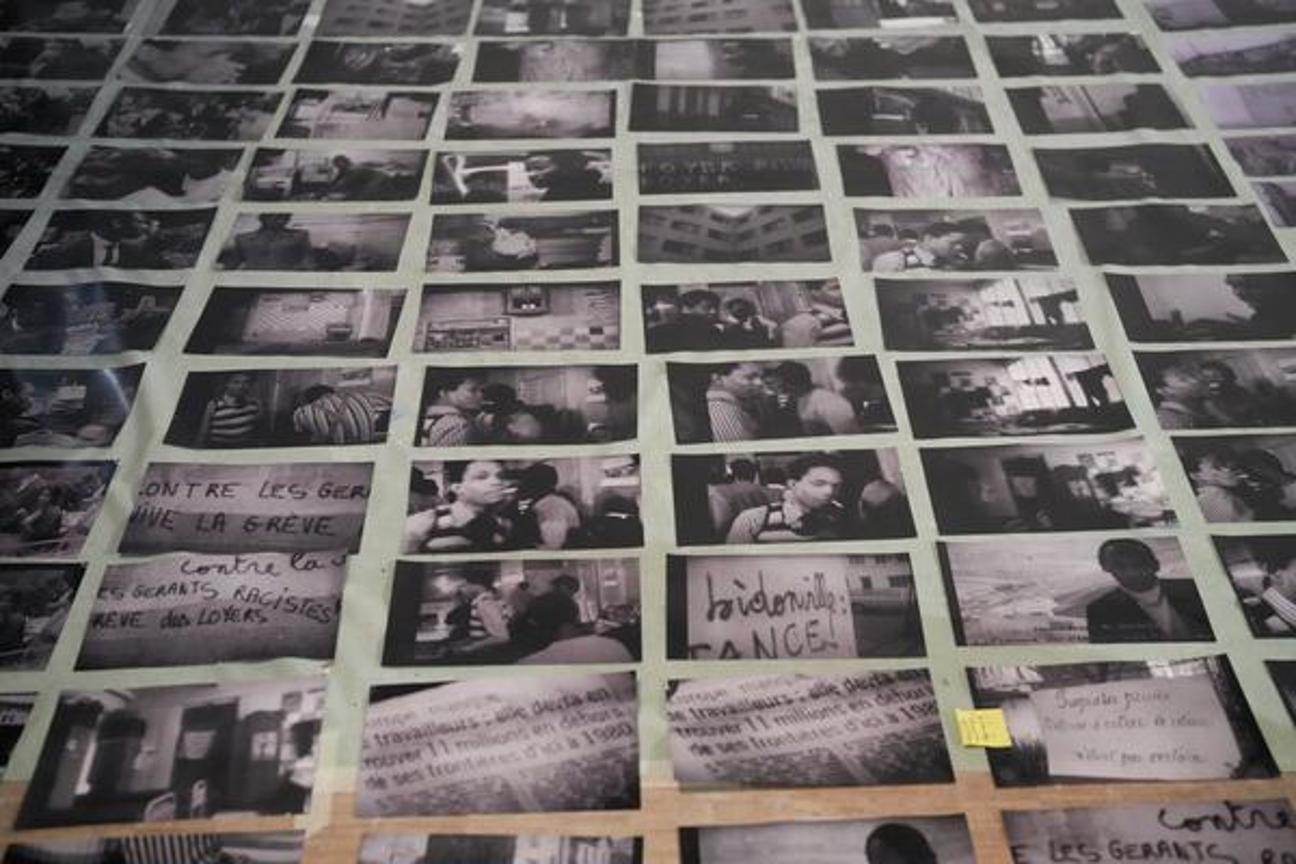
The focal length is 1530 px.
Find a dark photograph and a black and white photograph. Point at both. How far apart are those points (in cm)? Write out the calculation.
Dark photograph: at (180, 754), depth ≈ 79.1 cm
Black and white photograph: at (1122, 722), depth ≈ 79.6 cm
Difference across the image ≈ 48.8 cm
Depth difference = 79.6 - 79.1 = 0.5 cm
Total distance = sqrt(difference across the image^2 + depth difference^2) = sqrt(48.8^2 + 0.5^2) = 48.8 cm
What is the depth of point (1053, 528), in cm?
86.8
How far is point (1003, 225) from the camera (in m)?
1.027
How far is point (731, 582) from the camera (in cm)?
84.6
